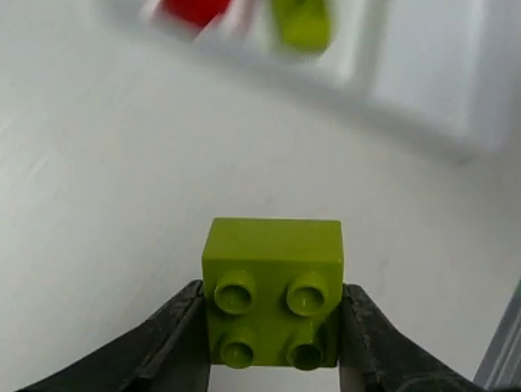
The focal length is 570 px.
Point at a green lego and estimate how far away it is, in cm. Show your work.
Pixel: (272, 271)
Opposite edges: (270, 364), (273, 219)
Apparent span = √((273 − 270)² + (364 − 219)²) = 145 px
Physical span ≈ 3.5 cm
Depth = focal length × physical span ÷ apparent span = 570 × 3.5 ÷ 145 = 13.8 cm
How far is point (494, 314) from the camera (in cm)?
40.3
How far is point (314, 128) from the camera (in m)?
0.34
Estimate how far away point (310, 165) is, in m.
0.34
